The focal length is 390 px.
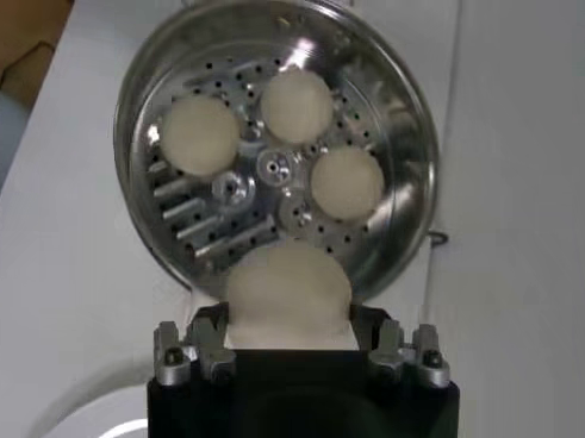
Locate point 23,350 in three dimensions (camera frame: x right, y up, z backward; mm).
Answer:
(-312, -152, -430)

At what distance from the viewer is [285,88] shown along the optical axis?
1.265 feet

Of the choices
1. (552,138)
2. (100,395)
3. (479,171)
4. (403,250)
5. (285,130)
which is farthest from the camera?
(479,171)

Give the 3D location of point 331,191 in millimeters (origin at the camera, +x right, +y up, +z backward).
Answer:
(37, 27, -384)

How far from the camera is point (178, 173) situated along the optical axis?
0.376 m

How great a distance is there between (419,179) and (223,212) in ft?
0.627

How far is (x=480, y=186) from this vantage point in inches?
22.56

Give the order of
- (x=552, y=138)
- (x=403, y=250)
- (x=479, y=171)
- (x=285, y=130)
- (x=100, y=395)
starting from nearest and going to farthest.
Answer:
(x=403, y=250), (x=285, y=130), (x=100, y=395), (x=552, y=138), (x=479, y=171)

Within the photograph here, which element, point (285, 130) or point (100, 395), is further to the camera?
point (100, 395)

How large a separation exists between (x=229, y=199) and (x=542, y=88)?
0.446 meters

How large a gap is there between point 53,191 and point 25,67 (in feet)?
3.215

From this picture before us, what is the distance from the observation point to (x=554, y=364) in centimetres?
42.0

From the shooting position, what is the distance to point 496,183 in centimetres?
55.1

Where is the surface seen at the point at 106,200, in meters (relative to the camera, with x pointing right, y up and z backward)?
(-0.240, 0.024, -0.488)

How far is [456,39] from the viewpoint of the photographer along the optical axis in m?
0.712

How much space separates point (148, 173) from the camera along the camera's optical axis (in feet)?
1.189

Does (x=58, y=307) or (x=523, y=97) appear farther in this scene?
(x=523, y=97)

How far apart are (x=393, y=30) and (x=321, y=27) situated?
335 millimetres

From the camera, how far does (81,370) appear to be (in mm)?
445

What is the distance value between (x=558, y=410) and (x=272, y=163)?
0.381 metres

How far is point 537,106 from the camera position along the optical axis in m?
0.529

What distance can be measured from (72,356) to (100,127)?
0.290 meters
